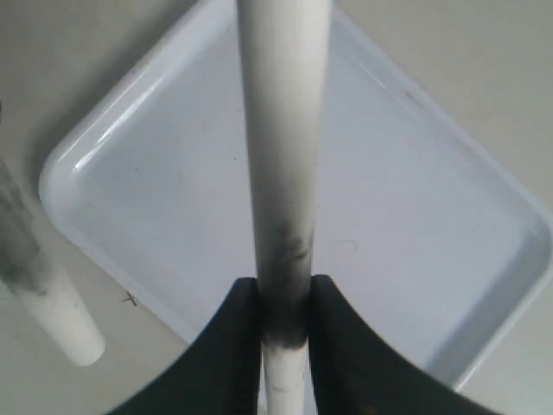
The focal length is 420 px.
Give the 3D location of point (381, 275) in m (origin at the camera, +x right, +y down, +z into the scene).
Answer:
(0.063, 0.050, 0.254)

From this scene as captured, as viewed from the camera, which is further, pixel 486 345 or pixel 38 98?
pixel 486 345

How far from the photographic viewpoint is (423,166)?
0.842 feet

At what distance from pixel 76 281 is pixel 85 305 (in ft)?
0.05

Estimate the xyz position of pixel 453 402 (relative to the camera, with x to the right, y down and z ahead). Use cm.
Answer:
(2.6, 3.0, 6.2)

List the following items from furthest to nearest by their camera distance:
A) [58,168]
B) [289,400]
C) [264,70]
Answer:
[58,168] > [289,400] > [264,70]

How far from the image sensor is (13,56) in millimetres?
239

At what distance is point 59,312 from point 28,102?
11.8 centimetres

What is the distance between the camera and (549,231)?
0.876 ft

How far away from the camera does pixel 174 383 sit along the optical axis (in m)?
0.07

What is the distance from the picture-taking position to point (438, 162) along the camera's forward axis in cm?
25.8

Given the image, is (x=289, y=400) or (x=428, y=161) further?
(x=428, y=161)

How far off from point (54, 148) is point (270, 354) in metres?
0.18

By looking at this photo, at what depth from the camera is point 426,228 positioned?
0.842ft

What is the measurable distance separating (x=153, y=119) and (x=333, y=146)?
0.10 meters

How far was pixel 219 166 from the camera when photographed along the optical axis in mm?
245

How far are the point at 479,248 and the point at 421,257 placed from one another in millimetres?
37

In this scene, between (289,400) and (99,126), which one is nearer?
(289,400)

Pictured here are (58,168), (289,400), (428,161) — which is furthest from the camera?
(428,161)

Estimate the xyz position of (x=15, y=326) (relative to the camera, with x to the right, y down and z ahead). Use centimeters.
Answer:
(-14.3, 7.4, 23.6)

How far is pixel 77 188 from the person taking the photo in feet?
0.78

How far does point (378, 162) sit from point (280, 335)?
166 mm

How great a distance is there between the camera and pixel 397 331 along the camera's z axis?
25.4 cm
